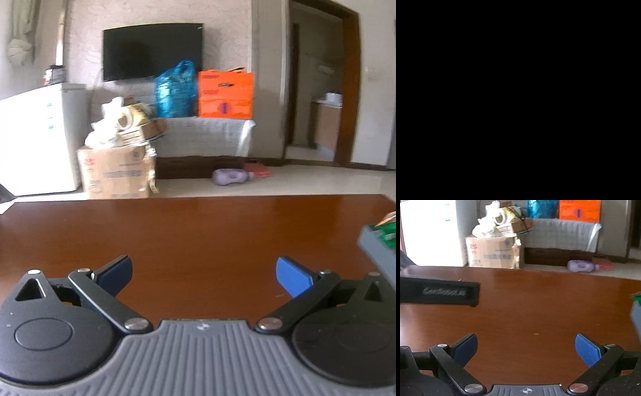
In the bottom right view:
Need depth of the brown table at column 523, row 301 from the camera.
44.2 cm.
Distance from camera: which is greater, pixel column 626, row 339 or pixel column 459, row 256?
Pixel column 459, row 256.
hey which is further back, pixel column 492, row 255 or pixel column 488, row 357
Pixel column 492, row 255.
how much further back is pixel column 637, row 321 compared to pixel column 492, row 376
7.0 cm.
